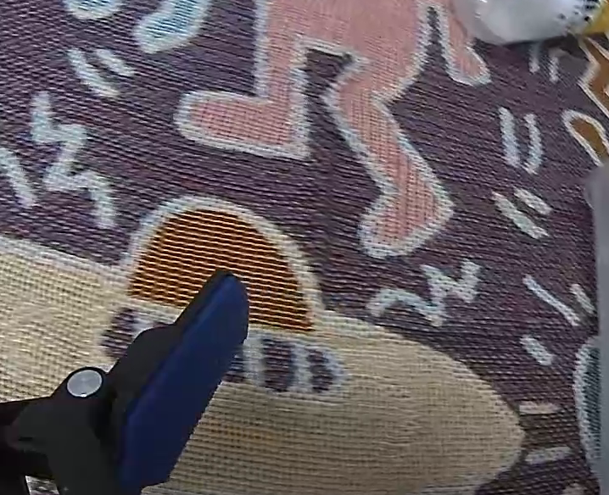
Prompt: depth check: the point at x=594, y=153 vs the point at x=267, y=464, which is farther
Response: The point at x=594, y=153.

Prompt: How far is the point at x=510, y=347 from where the picture was taken?
Response: 8.2 inches.

Prompt: Is the point at x=209, y=247 less than 5.5 inches out from the lens?
Response: Nope.

Prompt: Please compute the straight-line distance between the point at x=510, y=347 and the point at x=127, y=208.
Response: 6.4 inches.

Prompt: Determine whether the point at x=104, y=316 is located at a distance greater than 12 inches from the camera.
Response: Nope.

Prompt: Estimate the distance between the camera and the point at x=127, y=208.
Response: 7.5 inches.

